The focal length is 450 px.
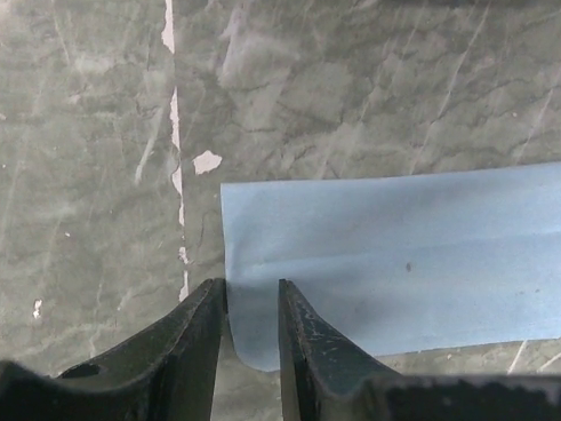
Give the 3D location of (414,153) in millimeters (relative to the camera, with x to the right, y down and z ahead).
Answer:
(45, -19, 152)

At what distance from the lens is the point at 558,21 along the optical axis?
150 mm

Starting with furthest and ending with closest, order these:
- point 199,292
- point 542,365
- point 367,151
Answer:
point 542,365 > point 367,151 > point 199,292

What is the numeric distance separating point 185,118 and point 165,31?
25 millimetres

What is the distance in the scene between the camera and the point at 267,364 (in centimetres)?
16.0

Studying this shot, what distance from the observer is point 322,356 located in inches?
3.26

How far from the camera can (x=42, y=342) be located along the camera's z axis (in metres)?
0.146

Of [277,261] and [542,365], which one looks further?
[542,365]

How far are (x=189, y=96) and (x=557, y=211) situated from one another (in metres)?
0.134

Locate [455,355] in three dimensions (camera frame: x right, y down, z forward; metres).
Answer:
(0.068, 0.056, 0.172)

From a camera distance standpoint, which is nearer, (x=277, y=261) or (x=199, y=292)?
(x=199, y=292)

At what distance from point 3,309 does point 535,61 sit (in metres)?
0.193

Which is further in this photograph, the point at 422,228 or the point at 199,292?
the point at 422,228

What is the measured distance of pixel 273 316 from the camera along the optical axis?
0.512 feet

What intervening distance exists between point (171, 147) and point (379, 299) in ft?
0.293

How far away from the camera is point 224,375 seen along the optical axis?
159 millimetres

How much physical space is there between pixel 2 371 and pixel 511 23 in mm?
165

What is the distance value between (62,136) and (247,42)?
2.46 inches

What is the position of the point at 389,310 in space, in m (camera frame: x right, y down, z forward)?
(0.040, 0.037, 0.163)

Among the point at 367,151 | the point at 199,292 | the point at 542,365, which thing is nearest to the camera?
the point at 199,292

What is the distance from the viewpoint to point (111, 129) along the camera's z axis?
0.135 meters

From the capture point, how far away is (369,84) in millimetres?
145

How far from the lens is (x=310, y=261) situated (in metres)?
0.154
